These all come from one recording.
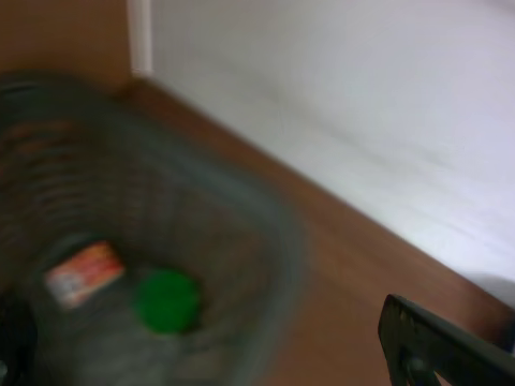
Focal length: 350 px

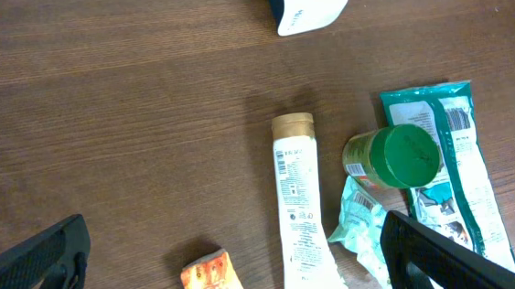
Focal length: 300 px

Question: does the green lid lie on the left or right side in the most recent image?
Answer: right

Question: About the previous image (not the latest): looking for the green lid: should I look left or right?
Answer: left

